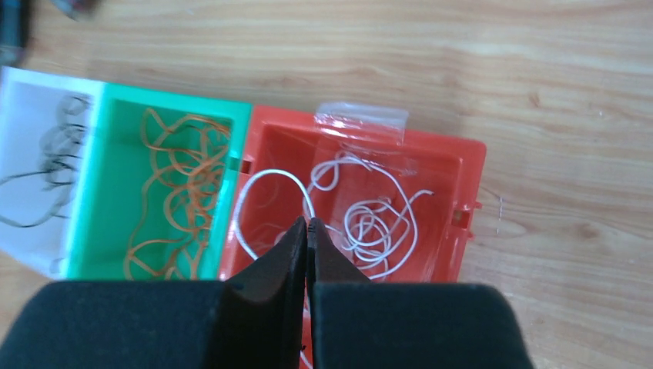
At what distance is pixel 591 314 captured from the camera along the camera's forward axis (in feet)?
0.618

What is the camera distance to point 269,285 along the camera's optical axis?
0.074 metres

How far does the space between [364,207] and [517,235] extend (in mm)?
96

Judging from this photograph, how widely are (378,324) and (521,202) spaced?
20.8 cm

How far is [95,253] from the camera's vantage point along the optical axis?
23.3 centimetres

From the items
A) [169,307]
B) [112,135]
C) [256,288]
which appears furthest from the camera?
[112,135]

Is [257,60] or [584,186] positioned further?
[257,60]

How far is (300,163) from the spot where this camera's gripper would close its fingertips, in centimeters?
7.1

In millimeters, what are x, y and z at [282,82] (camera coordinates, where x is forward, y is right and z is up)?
(266, -33, 81)

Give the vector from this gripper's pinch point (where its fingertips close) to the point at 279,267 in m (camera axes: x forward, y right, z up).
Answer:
(-0.061, -0.006, -0.003)

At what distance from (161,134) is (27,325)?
236mm

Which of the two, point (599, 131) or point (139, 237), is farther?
point (139, 237)

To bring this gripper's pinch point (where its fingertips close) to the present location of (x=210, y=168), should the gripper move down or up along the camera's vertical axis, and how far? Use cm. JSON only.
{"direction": "up", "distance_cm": 3.0}

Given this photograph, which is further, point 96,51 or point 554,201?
point 96,51

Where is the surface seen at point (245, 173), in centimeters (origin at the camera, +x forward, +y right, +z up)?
(18.1, -4.3, 0.5)

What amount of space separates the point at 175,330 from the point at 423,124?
21.8 cm

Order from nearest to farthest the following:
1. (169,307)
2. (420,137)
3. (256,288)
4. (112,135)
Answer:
(169,307)
(256,288)
(420,137)
(112,135)

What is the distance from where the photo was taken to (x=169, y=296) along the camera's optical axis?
0.109 ft

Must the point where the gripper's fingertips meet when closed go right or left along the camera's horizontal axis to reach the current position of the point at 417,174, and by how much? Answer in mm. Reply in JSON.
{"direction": "right", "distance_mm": 69}

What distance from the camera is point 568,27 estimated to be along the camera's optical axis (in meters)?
0.198

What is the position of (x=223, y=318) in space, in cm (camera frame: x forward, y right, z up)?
(3.6, -1.1, -1.5)

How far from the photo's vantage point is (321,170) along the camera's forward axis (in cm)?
23.1

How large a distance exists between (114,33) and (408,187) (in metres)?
0.336

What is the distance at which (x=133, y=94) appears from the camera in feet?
0.705

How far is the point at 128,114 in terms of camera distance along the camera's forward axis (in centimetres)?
22.9

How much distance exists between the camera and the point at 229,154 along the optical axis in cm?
18.6

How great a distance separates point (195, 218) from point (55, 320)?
25.7 centimetres
